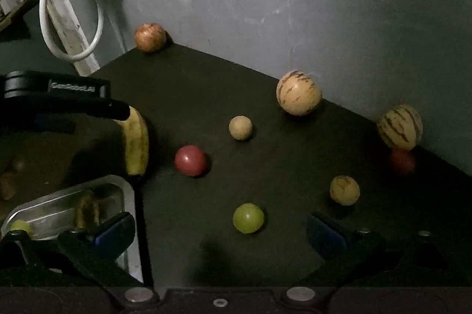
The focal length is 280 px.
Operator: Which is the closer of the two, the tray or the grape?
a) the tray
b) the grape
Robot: b
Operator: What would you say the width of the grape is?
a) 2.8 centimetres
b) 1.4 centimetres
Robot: a
